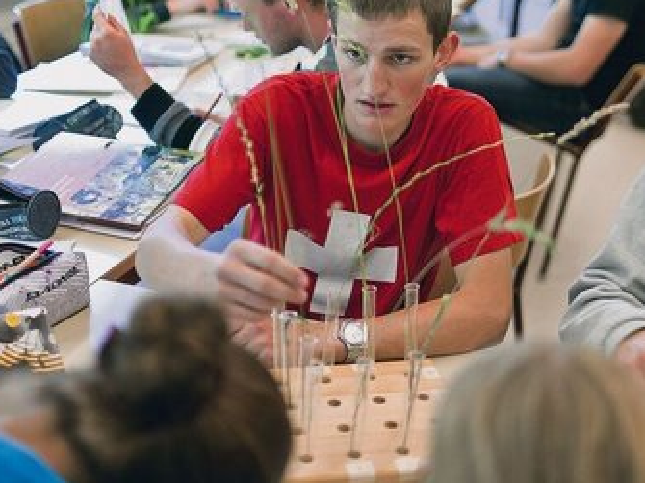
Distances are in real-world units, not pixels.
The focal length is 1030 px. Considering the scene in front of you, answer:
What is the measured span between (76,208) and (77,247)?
12cm

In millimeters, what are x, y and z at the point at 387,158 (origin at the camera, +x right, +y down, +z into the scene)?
(111, -140, 1734)

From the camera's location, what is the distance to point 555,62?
3542 mm

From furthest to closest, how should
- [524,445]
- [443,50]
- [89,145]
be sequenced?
[89,145] → [443,50] → [524,445]

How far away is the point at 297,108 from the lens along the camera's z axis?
1.79 metres

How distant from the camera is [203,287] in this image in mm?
1477

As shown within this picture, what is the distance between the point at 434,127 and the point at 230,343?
3.54ft

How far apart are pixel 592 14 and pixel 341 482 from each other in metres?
2.66

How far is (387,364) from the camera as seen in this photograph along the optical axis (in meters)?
1.42

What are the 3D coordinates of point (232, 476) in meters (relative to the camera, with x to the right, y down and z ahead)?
(-0.06, 0.17, 0.73)

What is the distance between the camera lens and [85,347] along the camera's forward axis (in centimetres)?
153

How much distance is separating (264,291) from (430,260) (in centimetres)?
60

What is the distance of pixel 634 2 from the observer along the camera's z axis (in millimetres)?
3422

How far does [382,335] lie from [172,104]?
0.93 m

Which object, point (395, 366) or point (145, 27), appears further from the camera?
point (145, 27)

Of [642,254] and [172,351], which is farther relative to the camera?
[642,254]

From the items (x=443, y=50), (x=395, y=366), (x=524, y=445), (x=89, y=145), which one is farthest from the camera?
(x=89, y=145)

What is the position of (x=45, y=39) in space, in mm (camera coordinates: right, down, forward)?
(-883, -644, 3268)

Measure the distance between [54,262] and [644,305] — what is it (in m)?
0.93

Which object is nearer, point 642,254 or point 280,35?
point 642,254

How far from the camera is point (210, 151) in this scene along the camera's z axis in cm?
180

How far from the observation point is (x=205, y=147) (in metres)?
2.22

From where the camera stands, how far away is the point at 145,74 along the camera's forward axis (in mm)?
2271
